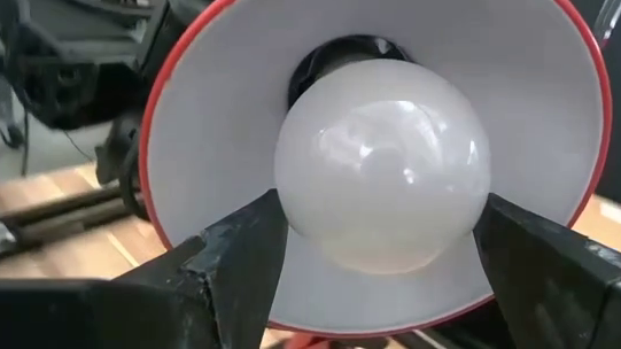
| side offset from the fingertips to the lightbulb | 0.1 inches to the left |
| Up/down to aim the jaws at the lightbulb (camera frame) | up |
